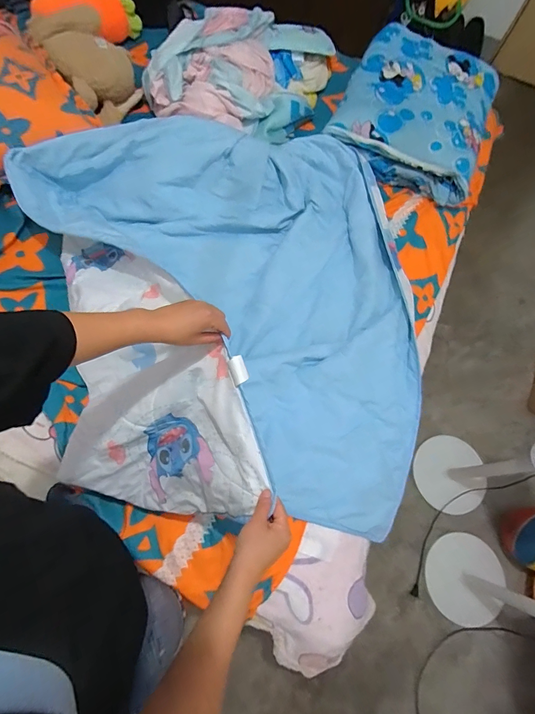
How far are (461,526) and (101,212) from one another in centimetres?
164.0

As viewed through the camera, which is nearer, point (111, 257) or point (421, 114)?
point (111, 257)

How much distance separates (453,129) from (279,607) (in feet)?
4.517

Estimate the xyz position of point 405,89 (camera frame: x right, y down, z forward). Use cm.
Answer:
(42.5, -82.3, 107.5)

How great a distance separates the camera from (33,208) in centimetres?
93.8

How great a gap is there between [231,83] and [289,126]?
8.80 inches

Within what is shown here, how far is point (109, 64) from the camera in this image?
1.053 metres

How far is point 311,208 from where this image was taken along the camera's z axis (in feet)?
3.481

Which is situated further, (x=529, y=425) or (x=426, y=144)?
(x=529, y=425)

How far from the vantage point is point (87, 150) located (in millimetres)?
984

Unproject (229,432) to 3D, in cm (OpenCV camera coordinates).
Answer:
(-5.9, 11.8, 54.5)

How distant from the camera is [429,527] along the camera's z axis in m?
1.295

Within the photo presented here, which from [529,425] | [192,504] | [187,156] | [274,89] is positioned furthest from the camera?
[529,425]

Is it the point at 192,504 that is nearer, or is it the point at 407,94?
the point at 192,504

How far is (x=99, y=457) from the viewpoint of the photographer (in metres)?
0.660

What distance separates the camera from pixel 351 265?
102.2 cm

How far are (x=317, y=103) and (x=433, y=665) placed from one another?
2.031 meters

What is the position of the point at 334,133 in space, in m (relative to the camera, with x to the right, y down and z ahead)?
(0.207, -0.683, 1.071)

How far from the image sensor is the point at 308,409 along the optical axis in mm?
862

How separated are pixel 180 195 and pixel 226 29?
2.014 feet

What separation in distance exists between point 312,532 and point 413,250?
0.845 metres

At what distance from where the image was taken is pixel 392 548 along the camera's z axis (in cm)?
122.6

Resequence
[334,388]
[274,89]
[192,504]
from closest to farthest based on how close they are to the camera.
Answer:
1. [192,504]
2. [334,388]
3. [274,89]
